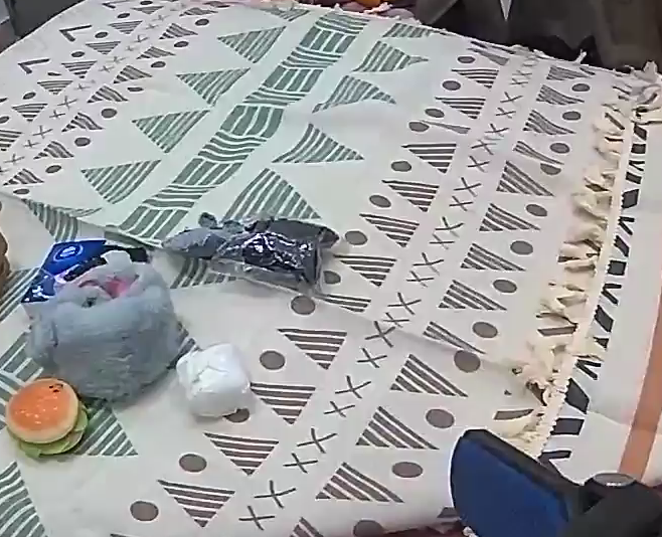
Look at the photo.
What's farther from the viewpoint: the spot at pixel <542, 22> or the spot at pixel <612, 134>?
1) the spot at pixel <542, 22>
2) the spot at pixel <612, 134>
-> 1
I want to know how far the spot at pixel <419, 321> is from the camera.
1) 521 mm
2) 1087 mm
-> 1
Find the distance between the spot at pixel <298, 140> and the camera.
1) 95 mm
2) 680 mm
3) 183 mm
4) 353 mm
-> 2
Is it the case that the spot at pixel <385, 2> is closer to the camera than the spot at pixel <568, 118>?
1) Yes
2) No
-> 2
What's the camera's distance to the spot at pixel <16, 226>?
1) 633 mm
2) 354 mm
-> 1
